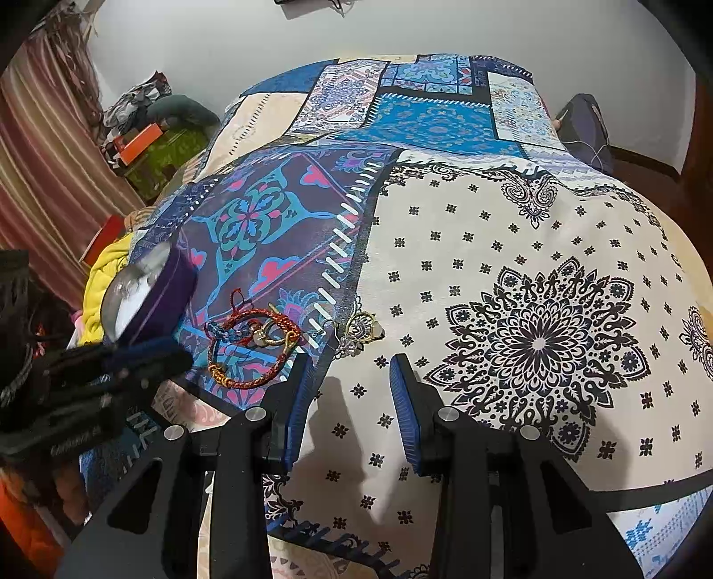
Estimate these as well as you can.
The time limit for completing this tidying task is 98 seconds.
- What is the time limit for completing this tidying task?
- The time limit is 98 seconds.
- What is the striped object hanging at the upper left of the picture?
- It is a curtain.
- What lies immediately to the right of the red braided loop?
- A small metallic trinket.
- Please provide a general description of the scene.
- The view shows a bed covered with a patchwork of blue, purple and white patterned fabric, with a few small items resting on it. Black gripper fingers extend from the bottom edge, and another black gripper is visible at the left near a purple container. A plain pale wall stands in the background.
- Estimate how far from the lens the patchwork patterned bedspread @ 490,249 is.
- About 6 in from the camera.
